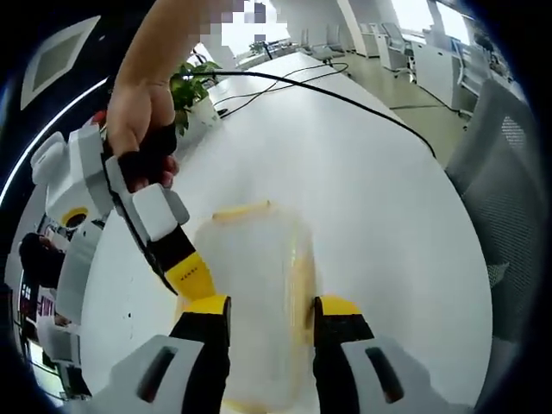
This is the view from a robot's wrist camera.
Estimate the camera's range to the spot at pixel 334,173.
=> 242 millimetres
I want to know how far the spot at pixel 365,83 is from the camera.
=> 2019 millimetres
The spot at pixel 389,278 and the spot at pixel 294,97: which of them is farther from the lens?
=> the spot at pixel 294,97
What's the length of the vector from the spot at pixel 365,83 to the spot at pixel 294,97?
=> 2690 millimetres
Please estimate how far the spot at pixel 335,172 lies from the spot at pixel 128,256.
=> 503 millimetres
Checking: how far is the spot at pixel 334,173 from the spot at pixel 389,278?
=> 156 millimetres
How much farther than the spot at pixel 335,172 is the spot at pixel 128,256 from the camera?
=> 112 millimetres
